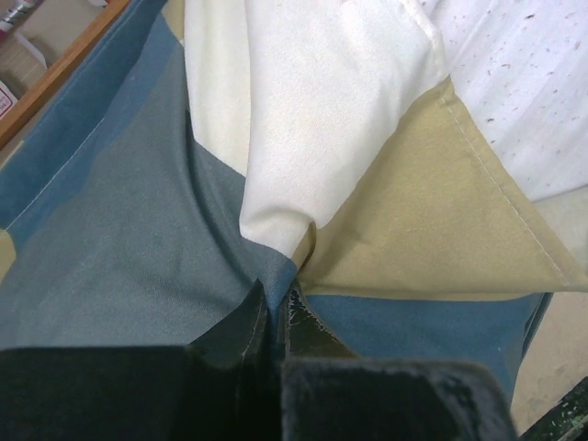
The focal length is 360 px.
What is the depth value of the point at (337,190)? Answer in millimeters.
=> Approximately 128 millimeters.
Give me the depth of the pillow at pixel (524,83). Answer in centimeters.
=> Roughly 14.0 centimeters from the viewpoint.
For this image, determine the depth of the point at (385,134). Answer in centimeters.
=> Close to 13.2 centimeters.
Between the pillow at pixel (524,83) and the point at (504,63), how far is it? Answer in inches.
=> Looks like 0.4 inches.
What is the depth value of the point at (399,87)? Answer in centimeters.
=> About 12.7 centimeters from the camera.
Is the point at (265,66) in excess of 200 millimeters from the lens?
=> No
